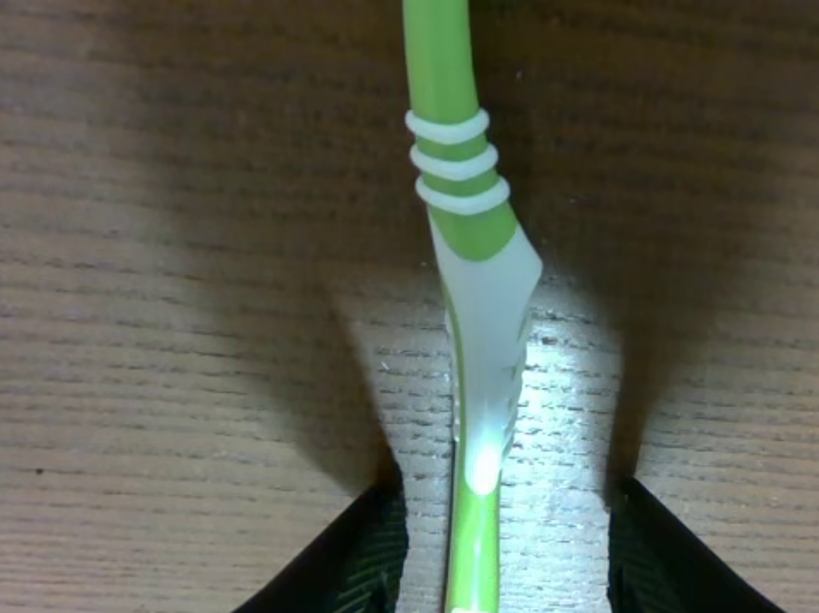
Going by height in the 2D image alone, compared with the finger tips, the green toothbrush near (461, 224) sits higher.
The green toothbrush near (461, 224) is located 6 centimeters from the end effector's fingertips.
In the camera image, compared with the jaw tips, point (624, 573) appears lower.
